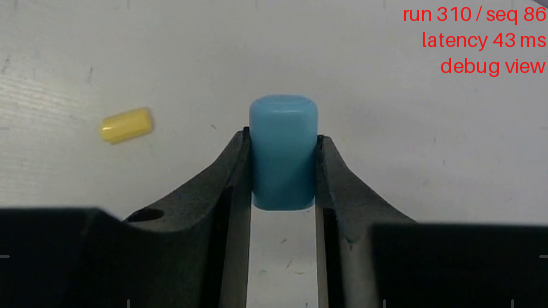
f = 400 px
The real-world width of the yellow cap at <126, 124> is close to 25 mm.
